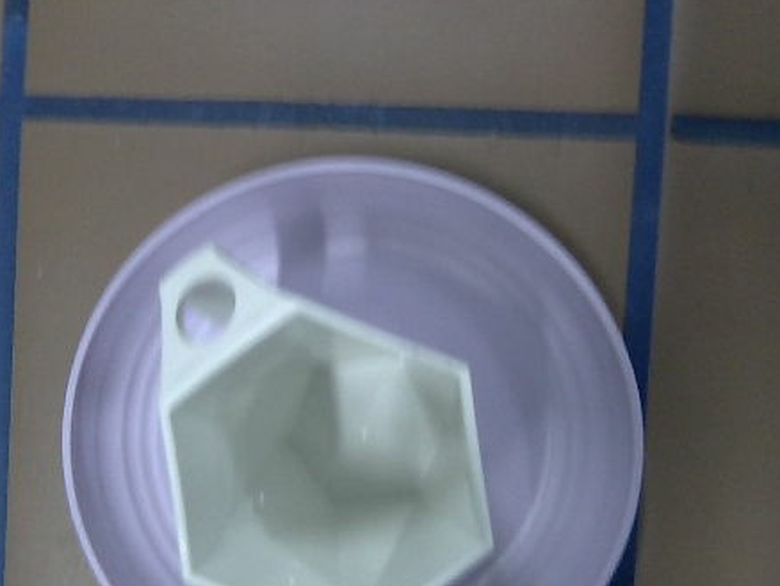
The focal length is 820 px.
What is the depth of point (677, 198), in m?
0.29
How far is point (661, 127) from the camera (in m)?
0.29
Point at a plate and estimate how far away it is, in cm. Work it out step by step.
Position in the image: (406, 248)
Edge pixels: (63, 442), (641, 442)
Size in the image = 641 - 63 = 578 px
True size ≈ 20.0 cm
Distance from the camera = focal length * true size / size in the image = 820 * 20.0 / 578 = 28.4 cm
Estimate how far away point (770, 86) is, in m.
0.29
